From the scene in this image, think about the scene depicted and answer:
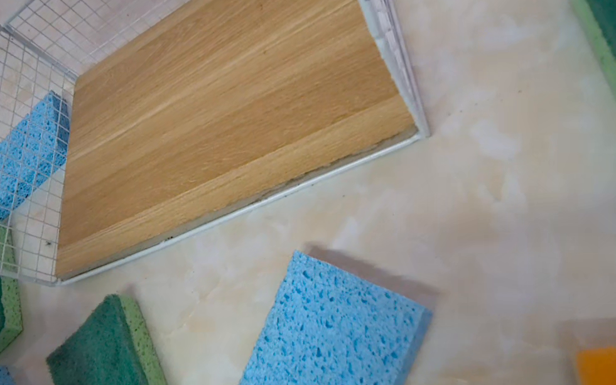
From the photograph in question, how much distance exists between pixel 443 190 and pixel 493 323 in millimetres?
65

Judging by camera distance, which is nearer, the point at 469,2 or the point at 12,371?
the point at 469,2

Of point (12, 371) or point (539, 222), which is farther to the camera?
point (12, 371)

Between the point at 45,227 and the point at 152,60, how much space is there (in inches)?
6.78

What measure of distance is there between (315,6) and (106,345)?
24.6 centimetres

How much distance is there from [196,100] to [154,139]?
0.04m

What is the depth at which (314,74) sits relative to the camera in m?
0.27

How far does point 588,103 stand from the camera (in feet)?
0.67

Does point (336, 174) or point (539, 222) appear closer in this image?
point (539, 222)

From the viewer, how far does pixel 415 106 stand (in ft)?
0.73

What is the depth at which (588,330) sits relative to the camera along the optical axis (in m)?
0.17

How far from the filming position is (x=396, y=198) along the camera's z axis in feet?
0.75

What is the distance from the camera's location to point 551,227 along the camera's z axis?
0.19 metres

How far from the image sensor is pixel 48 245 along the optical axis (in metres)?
0.36

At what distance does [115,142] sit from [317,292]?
0.22m

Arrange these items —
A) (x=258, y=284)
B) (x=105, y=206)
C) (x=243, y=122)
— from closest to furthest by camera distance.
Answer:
(x=258, y=284)
(x=243, y=122)
(x=105, y=206)

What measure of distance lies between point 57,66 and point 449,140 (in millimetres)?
369

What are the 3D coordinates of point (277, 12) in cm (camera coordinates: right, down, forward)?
(-2.1, -11.5, 30.2)

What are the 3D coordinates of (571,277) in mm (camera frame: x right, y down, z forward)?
(111, 34, 180)

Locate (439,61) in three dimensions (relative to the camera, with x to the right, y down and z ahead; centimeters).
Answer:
(7.4, -6.8, 24.7)

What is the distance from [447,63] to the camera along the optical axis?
244 mm

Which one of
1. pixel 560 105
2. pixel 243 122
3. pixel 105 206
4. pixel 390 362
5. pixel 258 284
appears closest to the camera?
pixel 390 362

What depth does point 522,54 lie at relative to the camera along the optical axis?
22.6 centimetres
